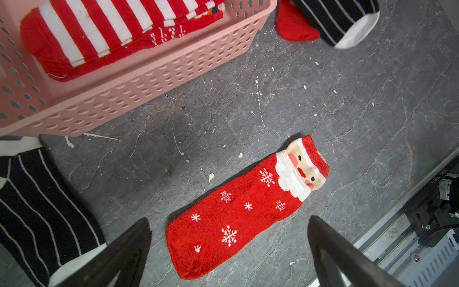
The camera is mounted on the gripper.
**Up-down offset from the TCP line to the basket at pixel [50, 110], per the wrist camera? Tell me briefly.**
Target offset 4.8 centimeters up.

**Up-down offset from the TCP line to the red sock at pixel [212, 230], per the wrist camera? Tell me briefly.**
Target offset 11.0 centimeters down.

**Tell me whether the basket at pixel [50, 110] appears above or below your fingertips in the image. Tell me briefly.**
The basket at pixel [50, 110] appears above the fingertips in the image.

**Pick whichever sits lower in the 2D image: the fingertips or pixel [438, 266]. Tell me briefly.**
Pixel [438, 266] is lower in the 2D image.

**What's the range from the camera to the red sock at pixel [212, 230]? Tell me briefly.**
21.1 centimeters from the camera.

